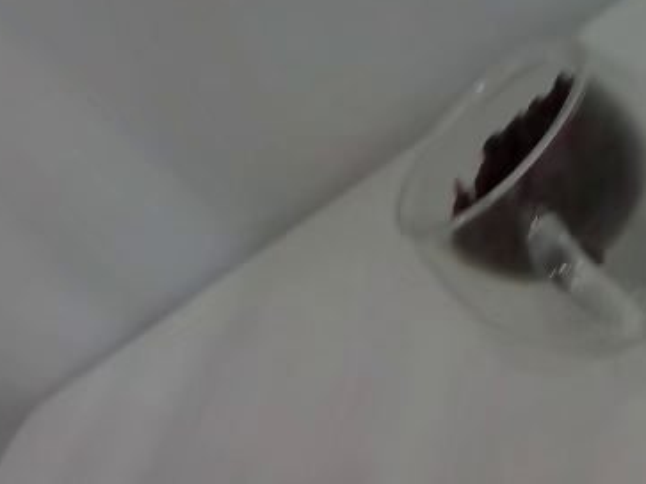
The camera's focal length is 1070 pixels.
(1) Not the pixel distance, the real one: how far is the point at (48, 86) from the point at (212, 233)? No need to be exact.
Solution: approximately 160 millimeters
(2) what depth is the point at (212, 223) at
No need to be exact.
Solution: approximately 781 millimeters
(3) Determine whether the point at (212, 233) is positioned farther from the camera than the point at (427, 84).
Solution: yes
